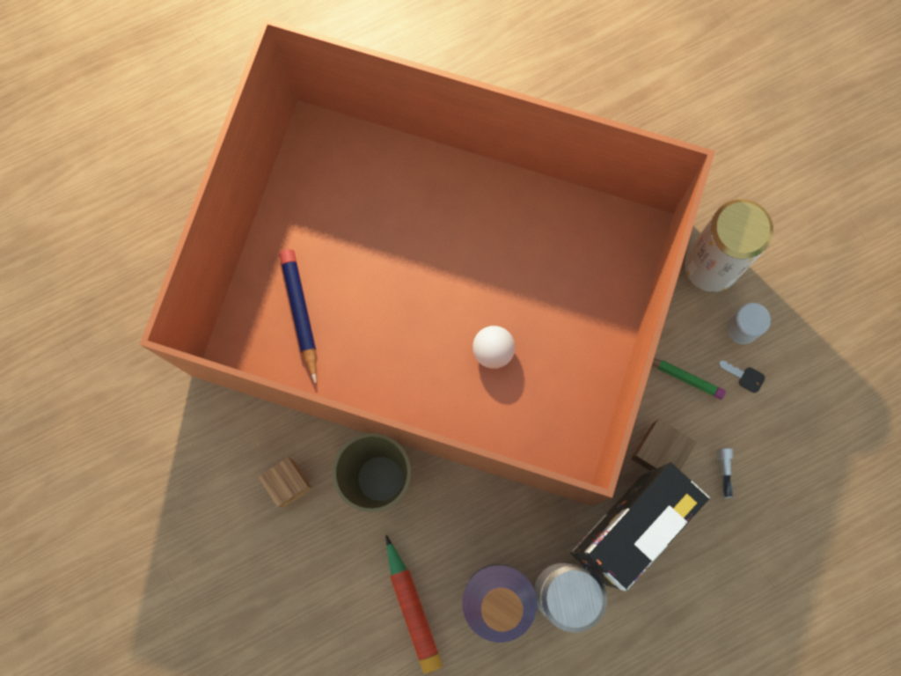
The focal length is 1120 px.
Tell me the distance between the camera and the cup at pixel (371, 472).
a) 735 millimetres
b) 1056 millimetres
b
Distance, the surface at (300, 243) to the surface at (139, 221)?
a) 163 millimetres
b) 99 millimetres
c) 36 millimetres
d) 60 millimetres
a
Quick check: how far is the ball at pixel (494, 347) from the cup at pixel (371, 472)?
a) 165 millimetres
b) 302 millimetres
a
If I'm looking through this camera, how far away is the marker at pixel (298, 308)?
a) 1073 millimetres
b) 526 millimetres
a
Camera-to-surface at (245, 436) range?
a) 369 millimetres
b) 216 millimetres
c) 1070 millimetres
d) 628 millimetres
c
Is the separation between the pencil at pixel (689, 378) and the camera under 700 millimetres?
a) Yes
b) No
b
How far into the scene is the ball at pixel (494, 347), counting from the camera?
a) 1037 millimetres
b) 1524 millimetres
a
